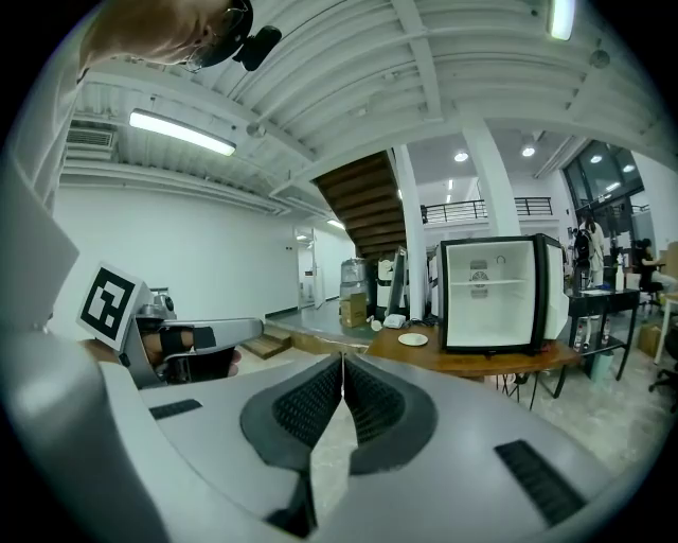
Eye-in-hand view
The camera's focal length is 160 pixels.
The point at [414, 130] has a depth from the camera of 7 ft.
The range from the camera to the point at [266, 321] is 15 ft.
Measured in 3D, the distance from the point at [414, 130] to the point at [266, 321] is 20 ft.
